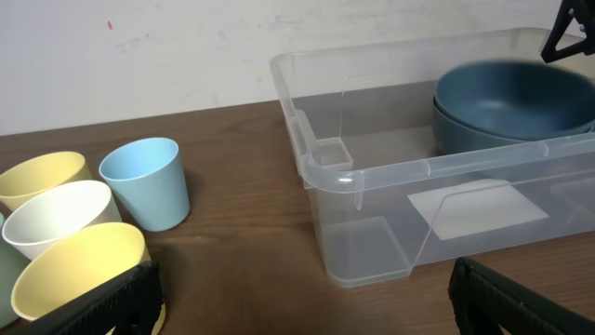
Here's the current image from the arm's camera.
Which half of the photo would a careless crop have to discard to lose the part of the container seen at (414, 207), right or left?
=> right
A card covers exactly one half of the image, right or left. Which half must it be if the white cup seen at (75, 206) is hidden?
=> left
